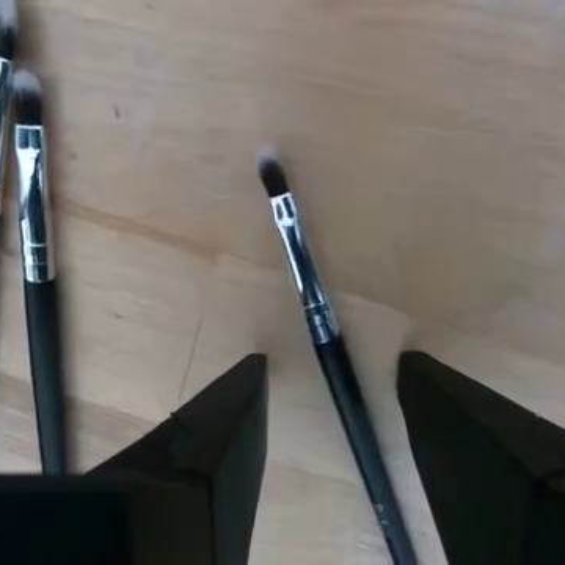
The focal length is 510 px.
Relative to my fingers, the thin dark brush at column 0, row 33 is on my left.
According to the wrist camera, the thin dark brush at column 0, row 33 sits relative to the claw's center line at 6.6 cm up.
